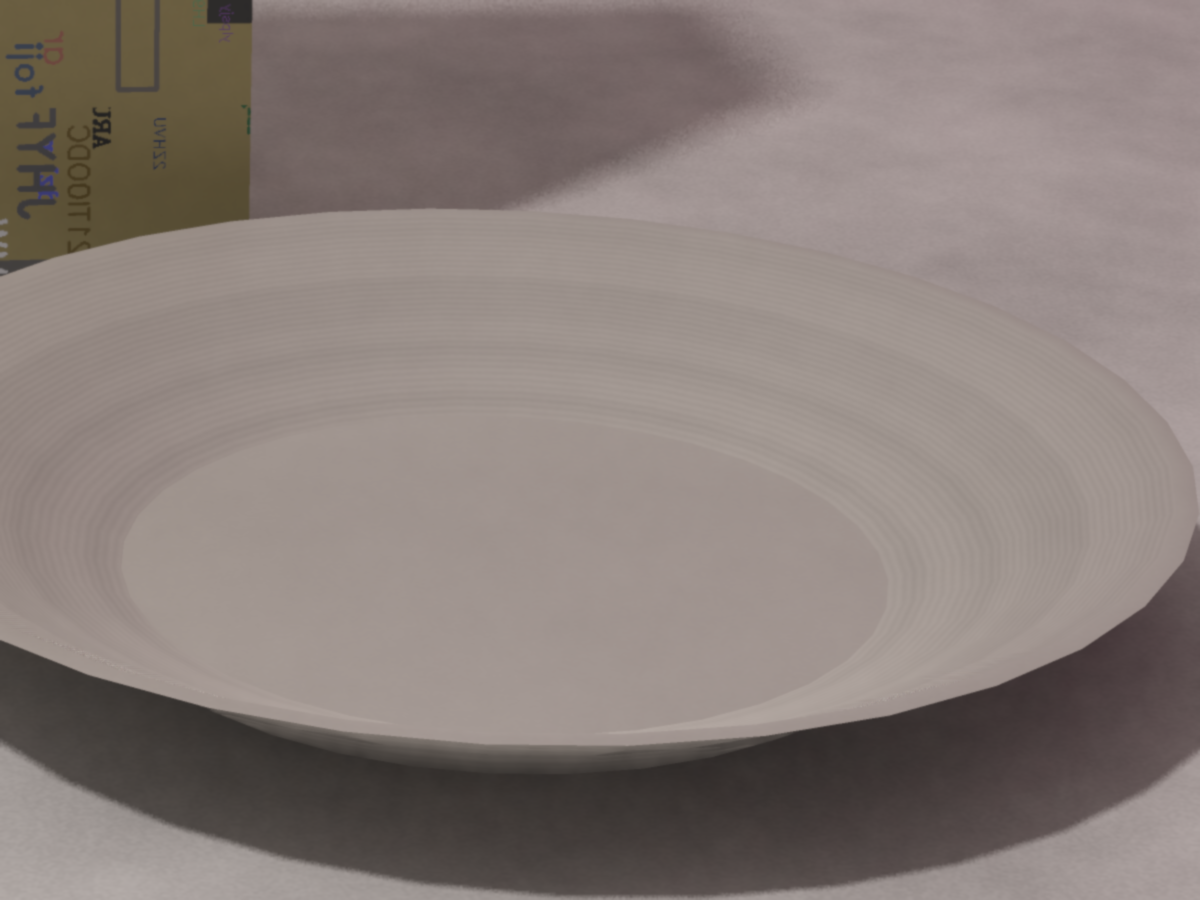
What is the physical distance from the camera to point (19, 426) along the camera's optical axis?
53.1 centimetres

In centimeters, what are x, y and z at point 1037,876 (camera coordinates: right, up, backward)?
(5.3, -5.2, -45.0)

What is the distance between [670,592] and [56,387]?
0.327 feet

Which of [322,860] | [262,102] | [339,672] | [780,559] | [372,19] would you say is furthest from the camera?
[372,19]

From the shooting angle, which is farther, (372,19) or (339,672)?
(372,19)

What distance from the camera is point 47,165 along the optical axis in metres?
0.59

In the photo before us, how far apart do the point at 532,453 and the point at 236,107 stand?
86 mm

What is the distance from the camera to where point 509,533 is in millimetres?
527

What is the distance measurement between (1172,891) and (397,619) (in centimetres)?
11.4

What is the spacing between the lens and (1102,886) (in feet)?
1.47

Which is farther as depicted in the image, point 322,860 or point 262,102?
point 262,102

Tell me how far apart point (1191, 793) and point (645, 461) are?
11.5 centimetres

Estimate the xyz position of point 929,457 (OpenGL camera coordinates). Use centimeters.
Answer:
(4.9, -0.1, -54.5)

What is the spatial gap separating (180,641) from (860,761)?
0.301 ft

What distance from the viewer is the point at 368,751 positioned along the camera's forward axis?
46.2cm

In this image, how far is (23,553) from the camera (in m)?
0.50

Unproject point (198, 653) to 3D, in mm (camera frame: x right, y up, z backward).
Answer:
(-53, -27, -486)

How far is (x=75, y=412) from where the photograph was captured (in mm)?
541

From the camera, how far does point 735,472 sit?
552mm

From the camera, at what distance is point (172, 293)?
57.0 cm

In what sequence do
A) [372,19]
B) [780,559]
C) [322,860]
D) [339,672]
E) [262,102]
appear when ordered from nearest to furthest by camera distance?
[322,860], [339,672], [780,559], [262,102], [372,19]

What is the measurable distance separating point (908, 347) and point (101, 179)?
0.14m

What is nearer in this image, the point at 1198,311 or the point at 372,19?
the point at 1198,311
